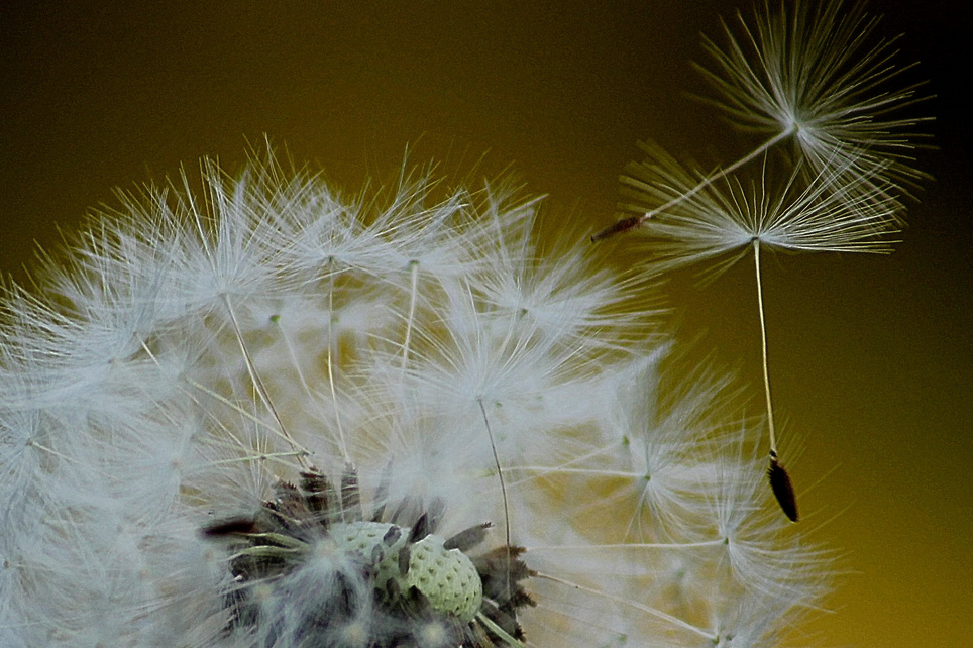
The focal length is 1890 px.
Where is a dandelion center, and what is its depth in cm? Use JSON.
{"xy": [372, 581], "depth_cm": 7.9}
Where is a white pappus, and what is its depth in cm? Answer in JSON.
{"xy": [346, 587], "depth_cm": 8.0}
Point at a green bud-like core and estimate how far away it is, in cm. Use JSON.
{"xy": [424, 566], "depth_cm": 7.9}
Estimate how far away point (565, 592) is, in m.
0.088
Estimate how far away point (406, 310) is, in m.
0.093
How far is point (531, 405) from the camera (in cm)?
8.8
